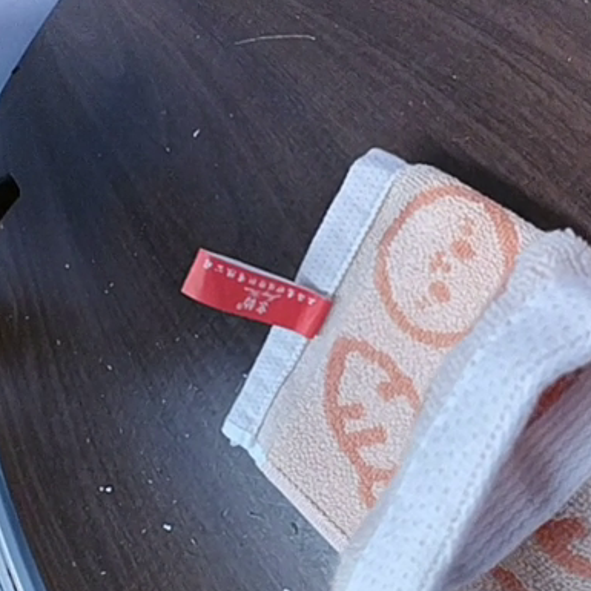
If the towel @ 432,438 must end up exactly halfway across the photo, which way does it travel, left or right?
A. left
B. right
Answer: A
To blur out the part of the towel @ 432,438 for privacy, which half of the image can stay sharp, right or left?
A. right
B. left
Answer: B
